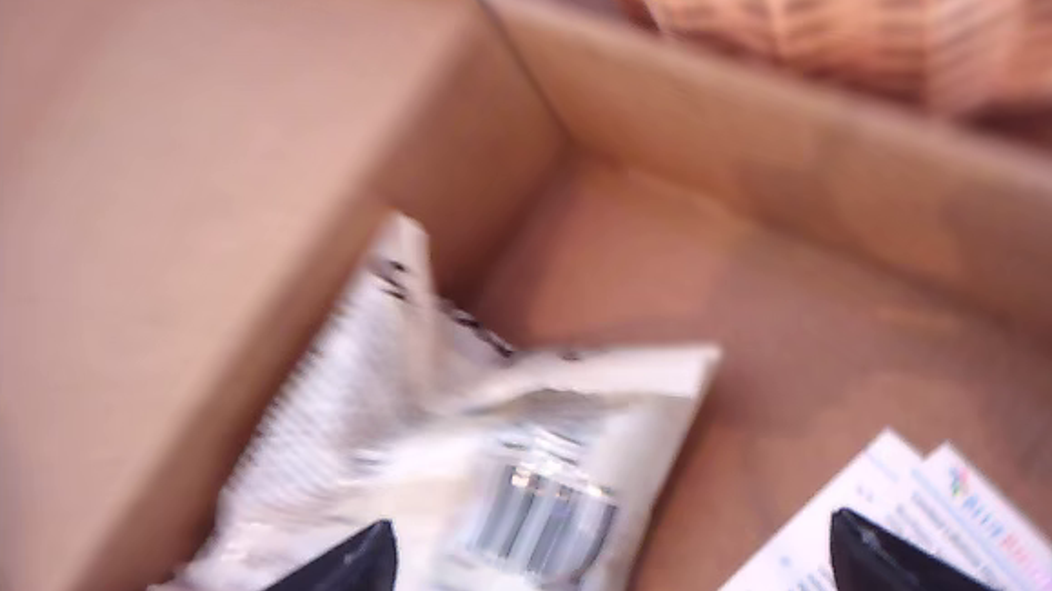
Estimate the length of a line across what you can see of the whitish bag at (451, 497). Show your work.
Physical span ~ 9.2 cm
Edges: (263, 419), (627, 570)
Apparent span = sqrt((627 - 263)**2 + (570 - 419)**2) = 394 px
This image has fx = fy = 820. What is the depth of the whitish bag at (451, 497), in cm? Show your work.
Distance = focal length * physical span / apparent span = 820 * 9.2 / 394 = 19.1 cm
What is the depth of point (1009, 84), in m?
0.188
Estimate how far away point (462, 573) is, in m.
0.180
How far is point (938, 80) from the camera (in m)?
0.182
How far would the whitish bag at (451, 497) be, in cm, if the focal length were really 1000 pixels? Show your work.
Distance = focal length * physical span / apparent span = 1000 * 9.2 / 394 = 23.4 cm
